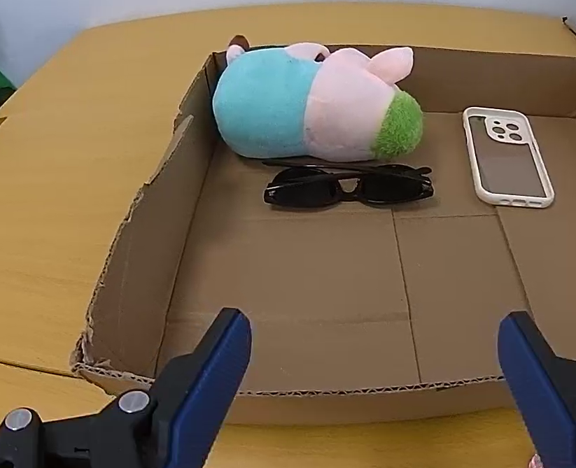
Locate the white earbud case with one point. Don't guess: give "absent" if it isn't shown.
absent
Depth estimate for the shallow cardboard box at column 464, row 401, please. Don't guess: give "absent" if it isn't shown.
19.4 centimeters.
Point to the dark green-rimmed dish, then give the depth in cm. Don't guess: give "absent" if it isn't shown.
absent
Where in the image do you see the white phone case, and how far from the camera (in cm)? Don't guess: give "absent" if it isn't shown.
column 507, row 156, 38.2 centimeters
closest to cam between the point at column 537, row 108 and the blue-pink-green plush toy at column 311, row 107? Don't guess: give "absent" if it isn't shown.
The blue-pink-green plush toy at column 311, row 107.
